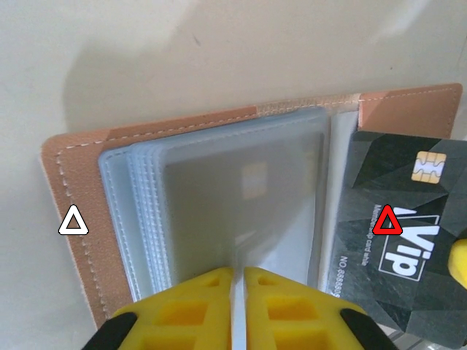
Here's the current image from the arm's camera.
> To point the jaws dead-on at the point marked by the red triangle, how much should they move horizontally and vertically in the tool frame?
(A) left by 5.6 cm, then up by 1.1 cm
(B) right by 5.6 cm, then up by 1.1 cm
B
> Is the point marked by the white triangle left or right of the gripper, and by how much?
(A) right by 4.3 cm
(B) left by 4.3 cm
B
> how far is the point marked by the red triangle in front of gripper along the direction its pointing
2.0 cm
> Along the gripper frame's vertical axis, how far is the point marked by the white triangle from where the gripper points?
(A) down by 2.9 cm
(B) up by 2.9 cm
B
